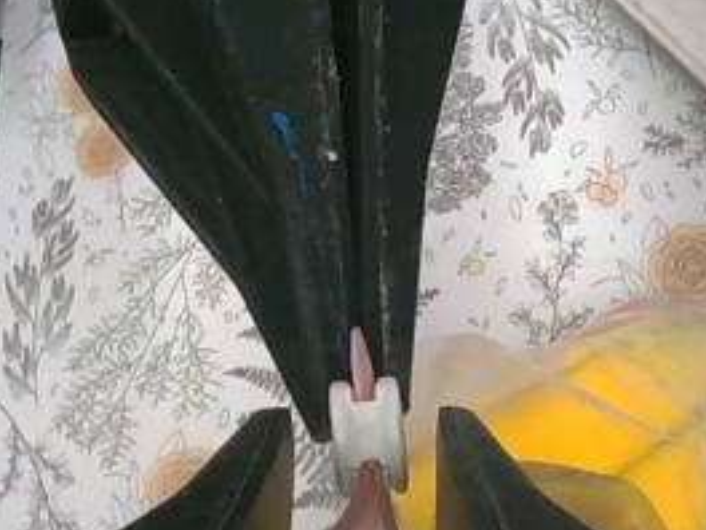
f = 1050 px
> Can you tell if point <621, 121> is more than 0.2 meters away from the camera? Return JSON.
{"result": true}
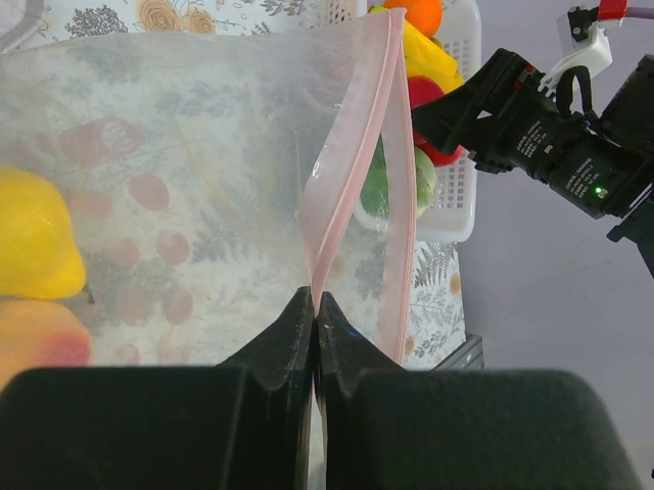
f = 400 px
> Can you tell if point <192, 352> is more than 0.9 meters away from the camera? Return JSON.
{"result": false}
